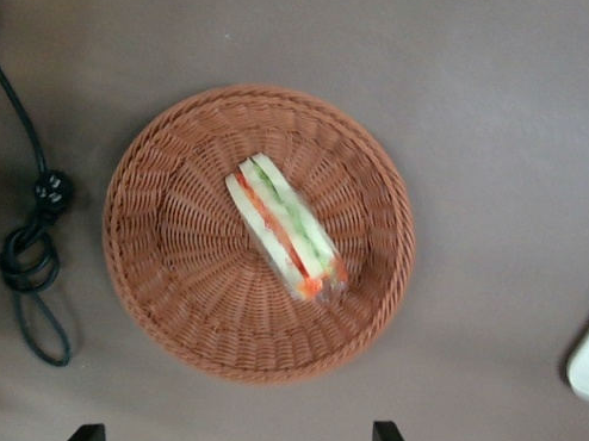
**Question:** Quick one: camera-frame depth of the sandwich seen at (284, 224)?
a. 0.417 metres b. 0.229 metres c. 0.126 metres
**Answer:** a

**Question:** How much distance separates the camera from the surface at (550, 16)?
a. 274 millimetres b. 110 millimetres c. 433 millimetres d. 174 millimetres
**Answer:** c

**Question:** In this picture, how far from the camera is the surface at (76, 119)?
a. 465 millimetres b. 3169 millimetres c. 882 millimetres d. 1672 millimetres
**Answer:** a

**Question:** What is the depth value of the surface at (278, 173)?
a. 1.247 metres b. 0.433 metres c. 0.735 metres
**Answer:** b

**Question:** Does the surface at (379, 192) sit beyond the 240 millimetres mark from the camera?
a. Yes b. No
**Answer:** a

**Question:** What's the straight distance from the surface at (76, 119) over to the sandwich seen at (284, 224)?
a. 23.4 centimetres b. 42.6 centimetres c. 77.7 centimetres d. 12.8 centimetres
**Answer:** a

